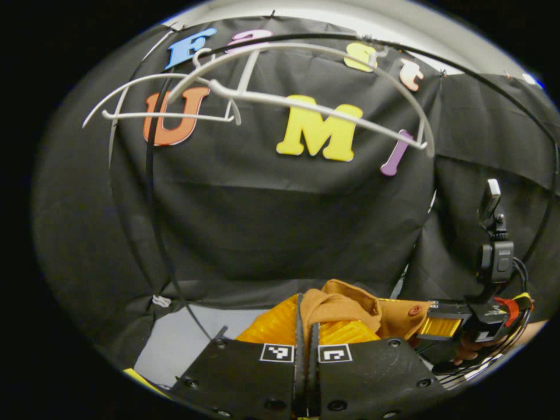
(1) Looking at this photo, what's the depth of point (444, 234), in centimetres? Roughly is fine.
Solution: Looks like 70 cm.
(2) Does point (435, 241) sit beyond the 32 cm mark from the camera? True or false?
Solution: true
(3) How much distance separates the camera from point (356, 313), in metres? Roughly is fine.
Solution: Somewhere near 0.10 m.
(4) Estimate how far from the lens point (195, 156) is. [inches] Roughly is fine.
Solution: Somewhere near 26 in.
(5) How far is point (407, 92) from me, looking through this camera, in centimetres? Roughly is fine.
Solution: It's about 15 cm away.
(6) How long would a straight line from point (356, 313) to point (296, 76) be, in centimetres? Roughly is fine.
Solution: Looks like 85 cm.
